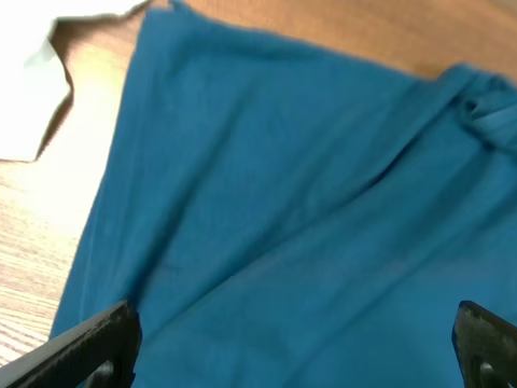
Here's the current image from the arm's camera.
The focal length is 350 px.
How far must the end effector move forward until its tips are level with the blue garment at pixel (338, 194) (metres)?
Roughly 0.222m
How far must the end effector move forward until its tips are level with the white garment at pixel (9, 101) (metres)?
Roughly 0.205m
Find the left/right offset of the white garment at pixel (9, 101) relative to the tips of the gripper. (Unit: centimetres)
22.8cm to the left
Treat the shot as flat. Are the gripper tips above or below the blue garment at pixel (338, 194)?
Below
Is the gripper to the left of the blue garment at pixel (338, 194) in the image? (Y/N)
Y
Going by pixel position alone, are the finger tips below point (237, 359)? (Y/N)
N
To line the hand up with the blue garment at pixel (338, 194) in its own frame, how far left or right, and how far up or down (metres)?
0.036m to the right, then 0.071m down
